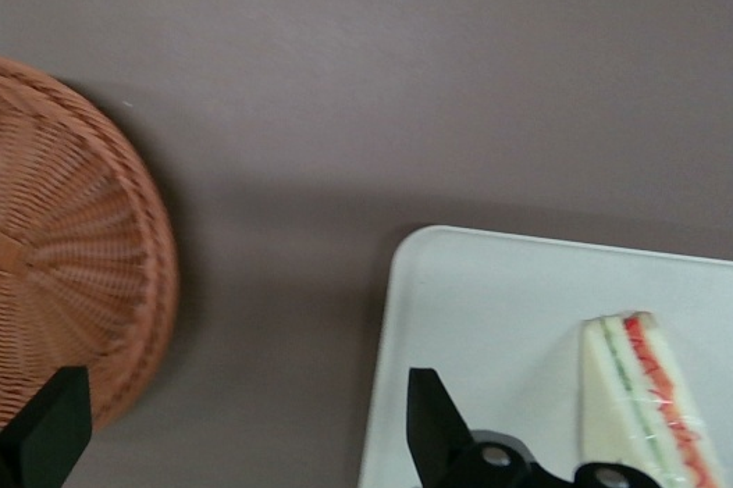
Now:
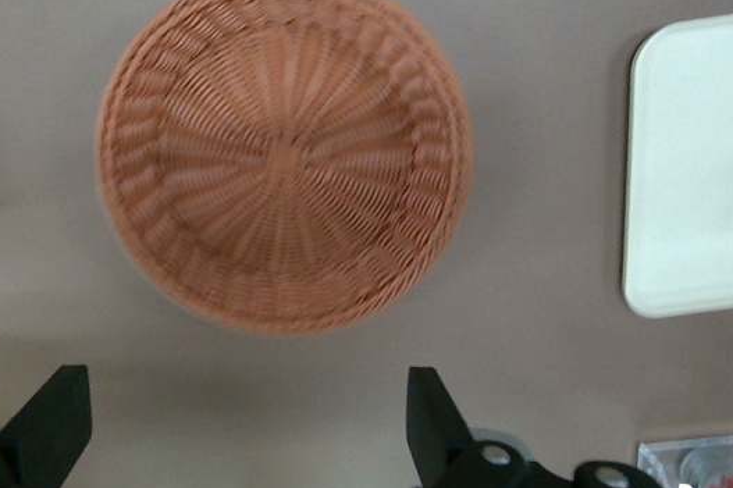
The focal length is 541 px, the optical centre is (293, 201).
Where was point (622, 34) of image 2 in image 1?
[391, 219]
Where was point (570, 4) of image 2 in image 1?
[340, 174]
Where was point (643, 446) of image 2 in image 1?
out of view
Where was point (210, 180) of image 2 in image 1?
out of view
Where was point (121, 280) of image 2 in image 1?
out of view
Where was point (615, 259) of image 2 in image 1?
[356, 462]
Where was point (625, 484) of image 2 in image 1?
on the gripper
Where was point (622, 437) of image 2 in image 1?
out of view
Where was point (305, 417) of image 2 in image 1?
out of view
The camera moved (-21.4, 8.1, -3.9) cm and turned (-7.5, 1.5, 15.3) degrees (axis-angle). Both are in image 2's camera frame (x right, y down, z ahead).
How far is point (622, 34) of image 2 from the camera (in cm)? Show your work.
Same point in image 1: (391, 219)
Lens distortion: small
With the camera's turn undone = (391, 219) rotated by (7.5, -1.5, -15.3) degrees = (369, 124)
Parallax in x = 369 - 622 = -253 px
Pixels from centre = 369 - 293 = 76 px
Depth = (focal length * move right - pixels from centre * move ahead) / parallax = (541 * (-21.4) - 76 * (-3.9)) / (-253) = (-11577.4 - (-296.4)) / (-253) = -11281 / (-253) = 44.6 cm
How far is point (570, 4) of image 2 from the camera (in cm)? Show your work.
Same point in image 1: (340, 174)
Lens distortion: small
With the camera's turn undone = (340, 174) rotated by (7.5, -1.5, -15.3) degrees = (308, 93)
Parallax in x = 308 - 570 = -262 px
Pixels from centre = 308 - 293 = 15 px
Depth = (focal length * move right - pixels from centre * move ahead) / parallax = (541 * (-21.4) - 15 * (-3.9)) / (-262) = (-11577.4 - (-58.5)) / (-262) = -11518.9 / (-262) = 44.0 cm
